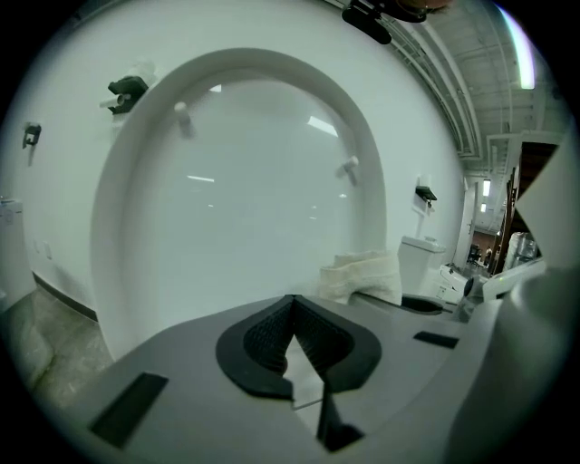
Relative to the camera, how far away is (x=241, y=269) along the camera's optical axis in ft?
0.543

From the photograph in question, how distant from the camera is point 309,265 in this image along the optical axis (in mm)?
203

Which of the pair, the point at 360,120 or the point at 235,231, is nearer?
the point at 235,231

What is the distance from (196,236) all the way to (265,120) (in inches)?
7.02

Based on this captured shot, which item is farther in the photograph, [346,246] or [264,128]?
[346,246]

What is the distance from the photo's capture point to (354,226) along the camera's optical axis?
0.752 ft

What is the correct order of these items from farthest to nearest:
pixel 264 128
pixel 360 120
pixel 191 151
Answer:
pixel 360 120 > pixel 264 128 > pixel 191 151

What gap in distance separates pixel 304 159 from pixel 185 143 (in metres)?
0.161

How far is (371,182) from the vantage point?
8.57 inches

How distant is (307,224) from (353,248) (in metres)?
0.106

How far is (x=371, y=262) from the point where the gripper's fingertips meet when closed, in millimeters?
81

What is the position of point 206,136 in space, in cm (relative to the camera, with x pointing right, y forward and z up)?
(-10.4, 13.4, 11.8)

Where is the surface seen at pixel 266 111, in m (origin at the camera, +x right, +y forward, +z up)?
(-0.033, 0.159, 0.173)

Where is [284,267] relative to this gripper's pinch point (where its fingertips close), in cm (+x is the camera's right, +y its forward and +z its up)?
(-1.6, 7.8, 0.2)

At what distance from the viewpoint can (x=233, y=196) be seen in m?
0.155

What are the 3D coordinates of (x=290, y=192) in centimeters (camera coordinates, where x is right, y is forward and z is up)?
(0.1, 18.2, 5.3)

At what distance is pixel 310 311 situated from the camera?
0.083 metres

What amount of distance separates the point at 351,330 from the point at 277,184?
16.9 centimetres

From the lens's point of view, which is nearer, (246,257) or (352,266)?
(352,266)

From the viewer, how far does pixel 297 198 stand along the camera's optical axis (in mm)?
187

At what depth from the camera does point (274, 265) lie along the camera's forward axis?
182mm

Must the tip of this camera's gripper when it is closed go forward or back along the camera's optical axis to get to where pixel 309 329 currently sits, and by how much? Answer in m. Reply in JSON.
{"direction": "back", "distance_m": 0.028}

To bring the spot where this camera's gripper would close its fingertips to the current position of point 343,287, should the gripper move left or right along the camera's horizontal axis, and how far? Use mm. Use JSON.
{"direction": "right", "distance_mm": 49}

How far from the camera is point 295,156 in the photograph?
0.593ft

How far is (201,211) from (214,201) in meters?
0.019

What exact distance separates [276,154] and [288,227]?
0.102 m

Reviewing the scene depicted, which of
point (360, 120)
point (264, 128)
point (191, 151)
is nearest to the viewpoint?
point (191, 151)
